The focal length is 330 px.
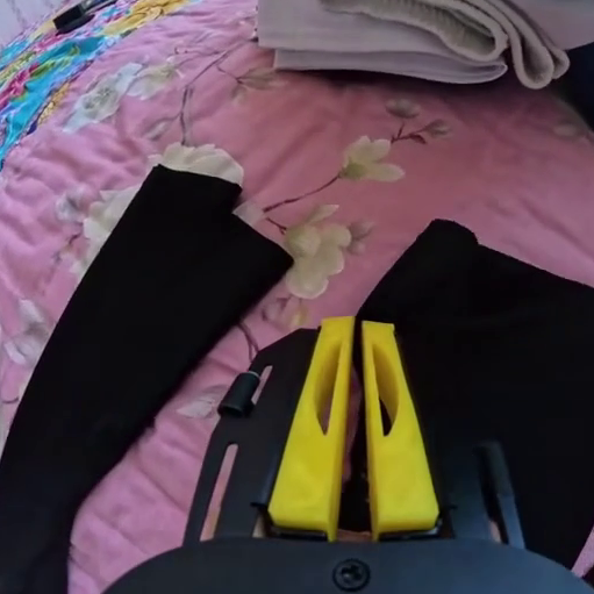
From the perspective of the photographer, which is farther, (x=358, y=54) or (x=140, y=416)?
(x=358, y=54)

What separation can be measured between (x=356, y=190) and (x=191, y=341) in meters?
0.175

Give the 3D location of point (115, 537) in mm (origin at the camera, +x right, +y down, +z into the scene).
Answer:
(-158, 186, 202)

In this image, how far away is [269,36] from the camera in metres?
0.299

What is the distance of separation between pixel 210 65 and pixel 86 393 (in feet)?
1.288

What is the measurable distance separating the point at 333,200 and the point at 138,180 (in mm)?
206

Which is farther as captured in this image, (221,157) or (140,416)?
(221,157)

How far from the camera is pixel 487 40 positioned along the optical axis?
19.7cm

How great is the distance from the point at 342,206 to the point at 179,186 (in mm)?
147

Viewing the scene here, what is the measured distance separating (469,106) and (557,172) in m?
0.116

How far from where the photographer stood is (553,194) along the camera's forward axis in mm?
235

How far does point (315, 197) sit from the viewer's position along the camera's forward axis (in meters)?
0.264

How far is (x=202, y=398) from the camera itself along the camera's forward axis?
0.229 meters

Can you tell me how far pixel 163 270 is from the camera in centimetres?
26.1

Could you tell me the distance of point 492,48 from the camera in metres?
0.198

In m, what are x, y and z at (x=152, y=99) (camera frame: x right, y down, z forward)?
(-0.188, -0.242, 0.353)

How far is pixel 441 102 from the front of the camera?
28.6cm

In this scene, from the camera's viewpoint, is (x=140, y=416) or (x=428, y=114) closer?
(x=140, y=416)

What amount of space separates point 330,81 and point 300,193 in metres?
0.167

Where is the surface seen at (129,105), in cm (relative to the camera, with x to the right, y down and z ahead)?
(-22.3, -24.1, 35.8)

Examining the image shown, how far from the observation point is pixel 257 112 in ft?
1.047
